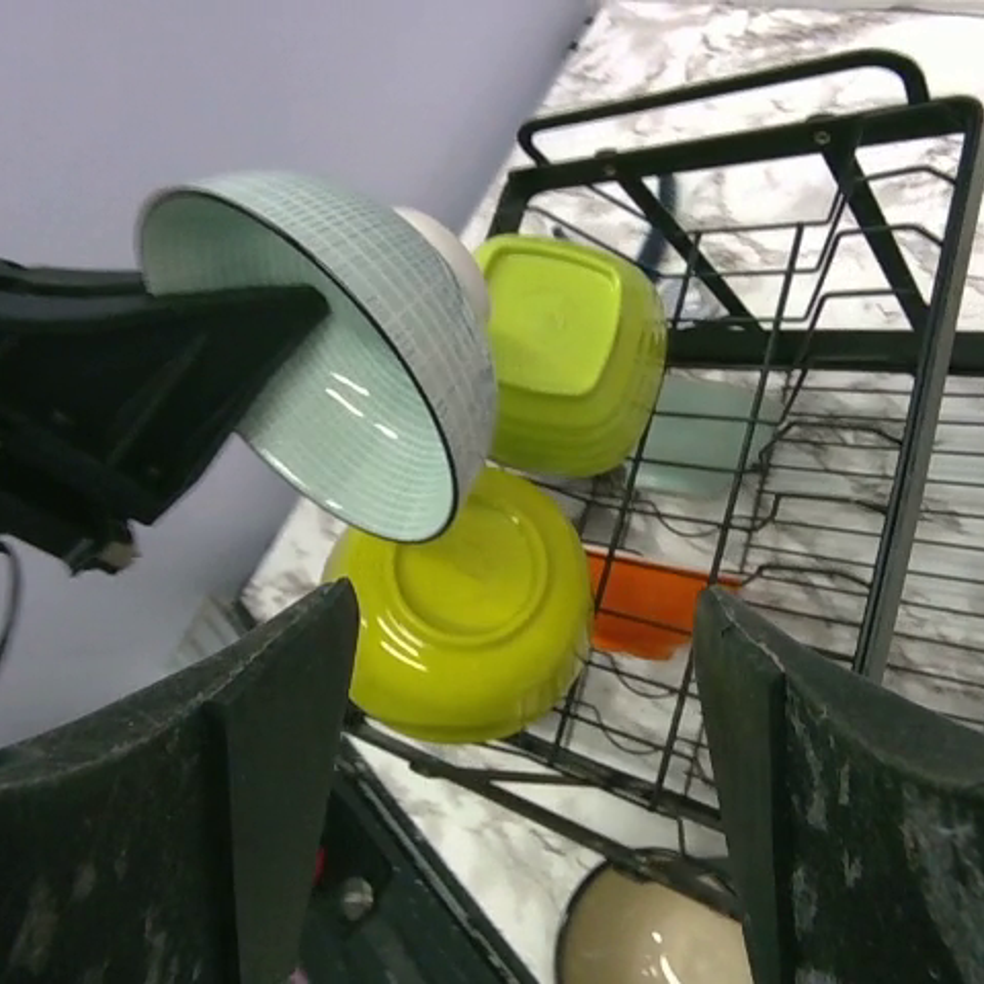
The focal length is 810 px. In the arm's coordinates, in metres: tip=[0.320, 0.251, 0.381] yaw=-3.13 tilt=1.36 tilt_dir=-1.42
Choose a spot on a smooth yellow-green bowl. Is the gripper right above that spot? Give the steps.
Smooth yellow-green bowl: at (579, 339)
Spot straight below the gripper: (923, 777)
Error right in the picture ≈ -0.048 m
Error up in the picture ≈ 0.144 m
Picture right, in the arm's axes = (cos(yaw), sin(yaw)) = (cos(-3.13), sin(-3.13)) = (-1.000, -0.012)
Picture up, in the arm's axes = (-sin(yaw), cos(yaw)) = (0.012, -1.000)
Move = error right × picture right + error up × picture up = -0.048 × (-1.000, -0.012) + 0.144 × (0.012, -1.000) = (0.050, -0.143) m
New position = tip + move = (0.320, 0.251) + (0.050, -0.143) = (0.370, 0.108) m
Distance to move = √(0.050² + (-0.143)²) = 0.151 m
Lined up (within 0.02 m)? 0.151 ≥ 0.02, so no
